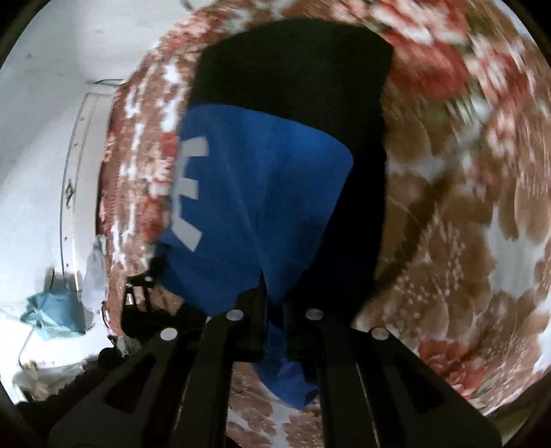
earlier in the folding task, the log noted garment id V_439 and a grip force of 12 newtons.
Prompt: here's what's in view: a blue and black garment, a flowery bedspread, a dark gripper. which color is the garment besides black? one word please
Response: blue

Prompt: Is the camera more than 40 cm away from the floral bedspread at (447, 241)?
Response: Nope

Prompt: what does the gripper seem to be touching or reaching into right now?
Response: the blue and black garment

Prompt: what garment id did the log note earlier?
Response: V_439

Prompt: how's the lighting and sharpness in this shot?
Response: the lighting is uneven, with a bright left side and deep shadows on the dark fabric, and the picture is a bit soft.

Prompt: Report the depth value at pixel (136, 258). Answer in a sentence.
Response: I'd say 54.0 cm.

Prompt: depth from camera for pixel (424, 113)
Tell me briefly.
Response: Somewhere near 18.6 cm.

